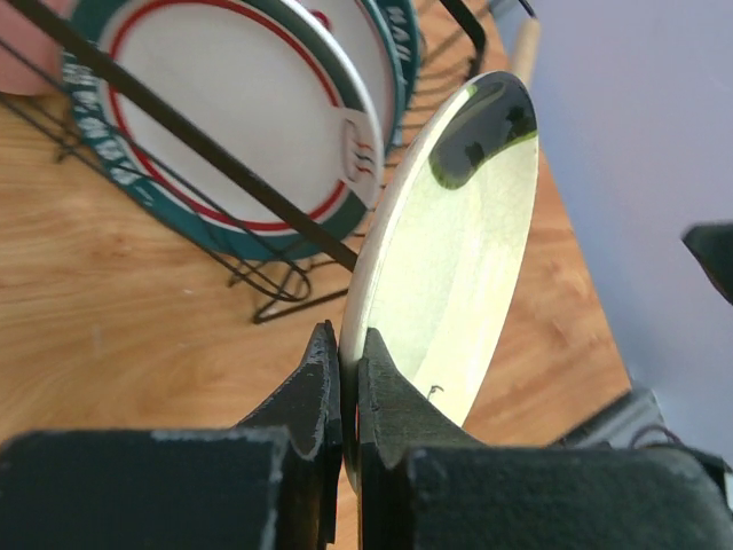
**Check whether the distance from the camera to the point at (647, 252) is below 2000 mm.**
yes

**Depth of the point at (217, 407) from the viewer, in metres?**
That's 0.344 m.

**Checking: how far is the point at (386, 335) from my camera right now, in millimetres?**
That's 172 mm.

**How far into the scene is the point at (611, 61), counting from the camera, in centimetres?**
Roughly 80.5 cm from the viewpoint.

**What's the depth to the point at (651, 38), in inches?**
Close to 30.0 in.

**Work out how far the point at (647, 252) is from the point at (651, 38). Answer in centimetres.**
Roughly 32.8 cm.

